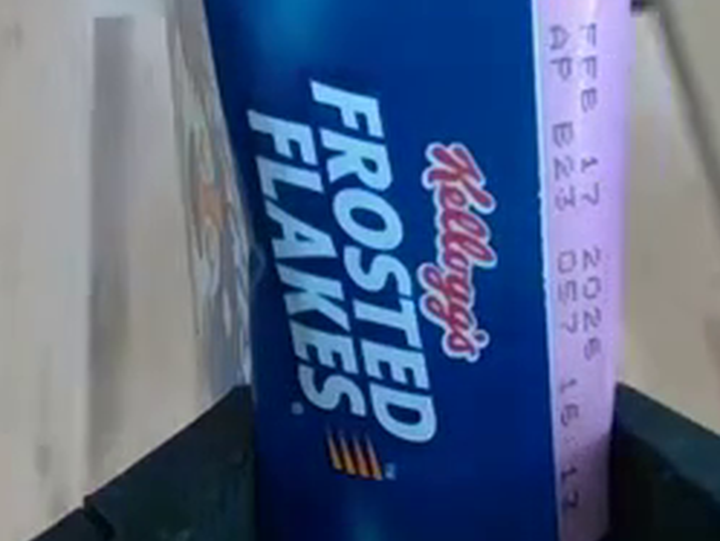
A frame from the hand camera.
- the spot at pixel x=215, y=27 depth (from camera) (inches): 3.3
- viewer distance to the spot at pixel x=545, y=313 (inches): 3.5
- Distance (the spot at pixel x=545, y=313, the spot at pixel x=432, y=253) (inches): 0.5
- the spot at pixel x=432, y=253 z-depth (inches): 3.4
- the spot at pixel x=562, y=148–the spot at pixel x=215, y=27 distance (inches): 1.3
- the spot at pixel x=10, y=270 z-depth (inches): 15.7
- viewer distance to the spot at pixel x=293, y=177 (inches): 3.3
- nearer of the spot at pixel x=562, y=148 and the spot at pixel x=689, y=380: spot at pixel x=562, y=148
